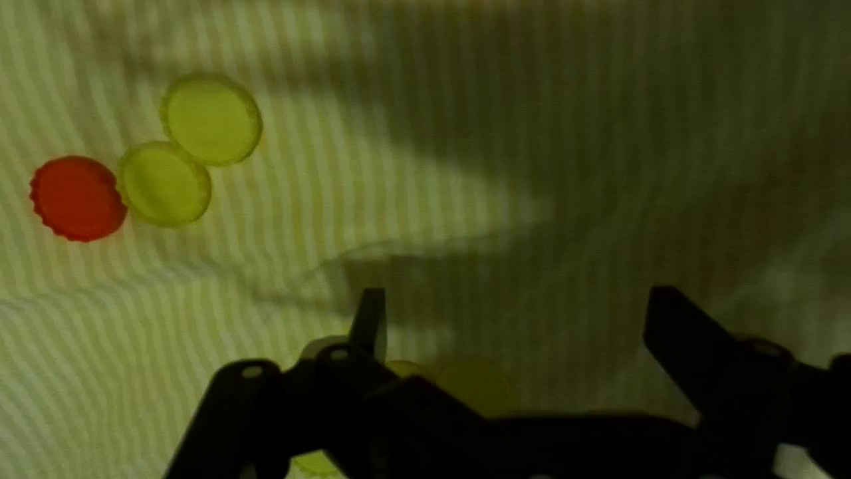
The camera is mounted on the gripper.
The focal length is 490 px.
the red disc at [75, 197] grasp width (mm): 33
depth of the striped cover at [530, 157] (mm): 171
